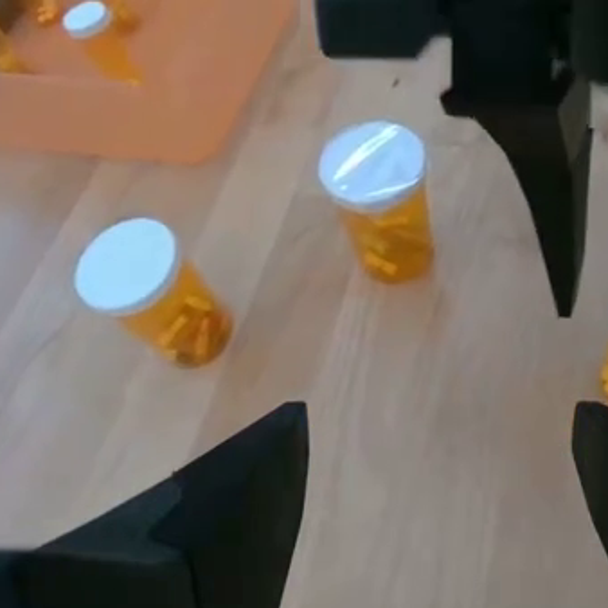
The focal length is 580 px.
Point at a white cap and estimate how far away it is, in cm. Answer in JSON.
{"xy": [373, 160], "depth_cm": 24.1}
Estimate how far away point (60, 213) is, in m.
0.352
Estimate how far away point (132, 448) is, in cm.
27.1
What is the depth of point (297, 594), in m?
0.229
